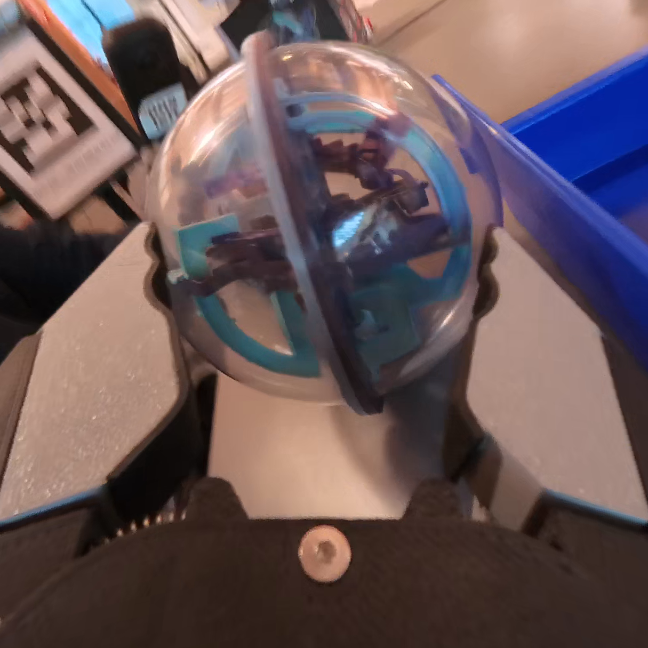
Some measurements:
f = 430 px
[request] Which is the far one, the spot at pixel 108,451 or the spot at pixel 135,32?
[reply] the spot at pixel 135,32
[request] The spot at pixel 526,296 vs the spot at pixel 499,481, which is nearer the lens?
[reply] the spot at pixel 499,481
[request] Between the spot at pixel 445,256 and the spot at pixel 631,4, how much farther out is the latter?
[reply] approximately 0.210 m
[request] I want to know how far the spot at pixel 541,170 is from the camera.
[reply] approximately 0.123 m
